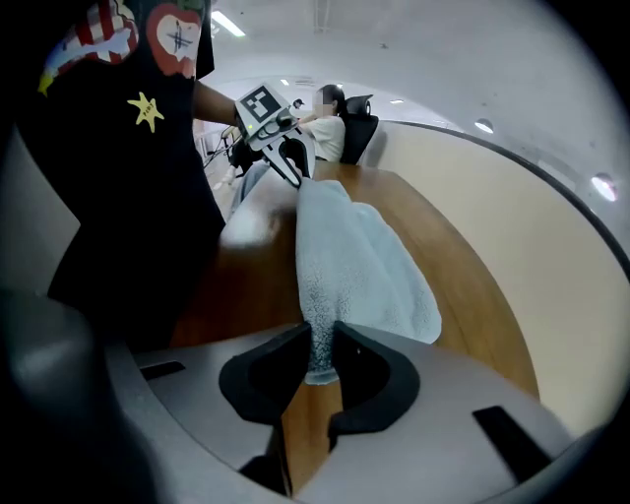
Taking depth into account, what's the distance between point 424,318 and the seated person at 330,129? No need to be exact. Answer: My estimate is 105 centimetres.
How far into the scene is the seated person at 330,129, counting from the camera? No need to be exact. Answer: Approximately 78 centimetres.
Now find how far point 321,164 is from point 341,330. No need to be exact. Answer: Around 66 centimetres, point to point.
Kindly provide the distance between point 323,286 and point 307,146. No need to be exact. Answer: Approximately 26 centimetres.
Camera distance of point 276,273? No need to be exact. Answer: That's 19 centimetres.
